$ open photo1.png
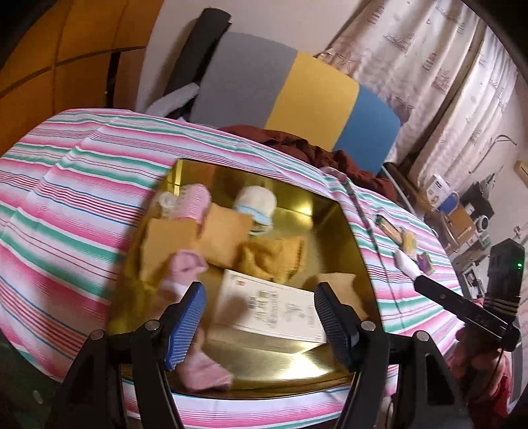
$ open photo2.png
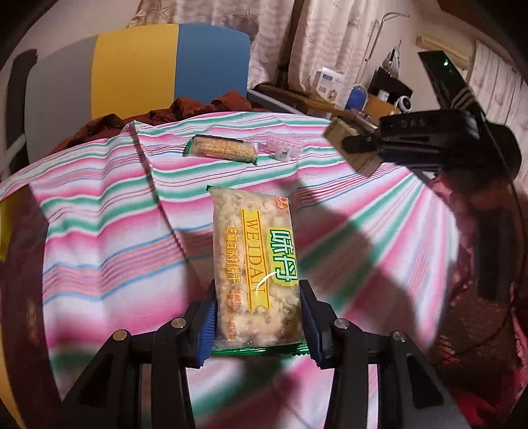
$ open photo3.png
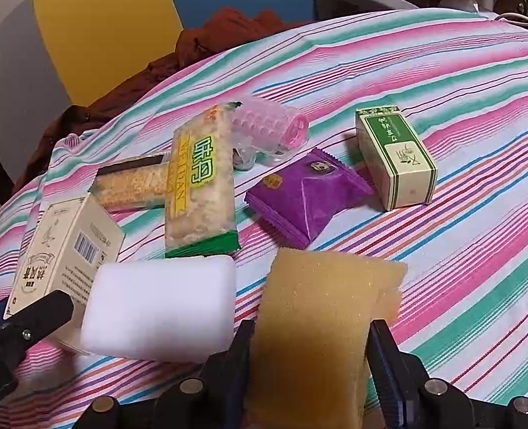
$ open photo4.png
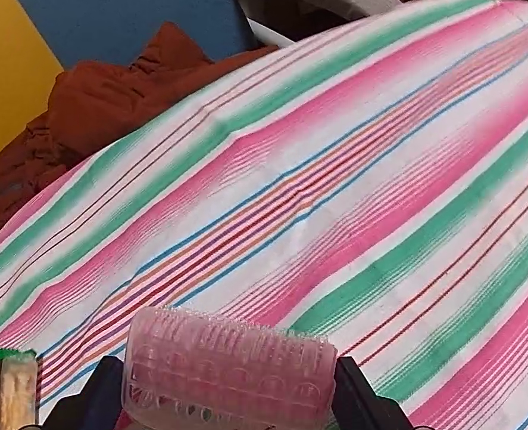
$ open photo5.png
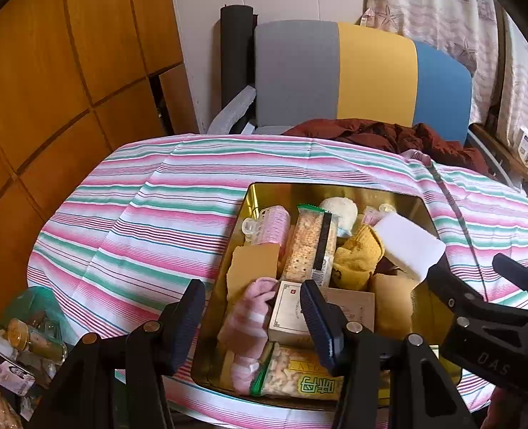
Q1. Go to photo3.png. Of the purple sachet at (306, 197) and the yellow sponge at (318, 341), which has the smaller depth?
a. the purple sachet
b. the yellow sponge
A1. b

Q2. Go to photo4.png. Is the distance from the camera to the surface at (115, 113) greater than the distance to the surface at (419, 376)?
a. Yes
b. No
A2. a

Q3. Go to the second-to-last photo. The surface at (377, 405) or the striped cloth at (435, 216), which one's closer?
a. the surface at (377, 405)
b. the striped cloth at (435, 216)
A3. a

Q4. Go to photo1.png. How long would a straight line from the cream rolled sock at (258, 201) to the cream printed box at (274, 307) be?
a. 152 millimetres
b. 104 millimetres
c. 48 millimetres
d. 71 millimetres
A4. a

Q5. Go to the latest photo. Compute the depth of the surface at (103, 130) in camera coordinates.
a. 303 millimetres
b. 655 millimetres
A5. b

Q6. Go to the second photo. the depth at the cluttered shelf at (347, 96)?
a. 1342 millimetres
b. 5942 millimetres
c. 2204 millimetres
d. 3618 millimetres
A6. a

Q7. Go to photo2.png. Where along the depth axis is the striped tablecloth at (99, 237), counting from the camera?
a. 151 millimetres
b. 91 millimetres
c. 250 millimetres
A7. a

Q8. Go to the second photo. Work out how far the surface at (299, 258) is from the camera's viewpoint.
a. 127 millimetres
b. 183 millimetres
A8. b

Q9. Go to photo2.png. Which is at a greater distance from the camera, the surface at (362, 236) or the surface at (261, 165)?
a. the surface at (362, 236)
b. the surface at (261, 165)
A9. b

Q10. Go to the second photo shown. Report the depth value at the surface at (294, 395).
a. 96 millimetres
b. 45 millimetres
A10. a

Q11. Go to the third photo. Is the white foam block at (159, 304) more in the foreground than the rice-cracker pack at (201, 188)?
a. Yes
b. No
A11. a

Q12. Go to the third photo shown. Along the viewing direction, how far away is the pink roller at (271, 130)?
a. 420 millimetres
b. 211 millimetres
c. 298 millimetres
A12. b

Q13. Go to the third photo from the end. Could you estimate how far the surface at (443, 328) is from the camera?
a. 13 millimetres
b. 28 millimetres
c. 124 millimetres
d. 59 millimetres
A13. c

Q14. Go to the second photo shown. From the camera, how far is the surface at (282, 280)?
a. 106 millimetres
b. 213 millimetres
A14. a

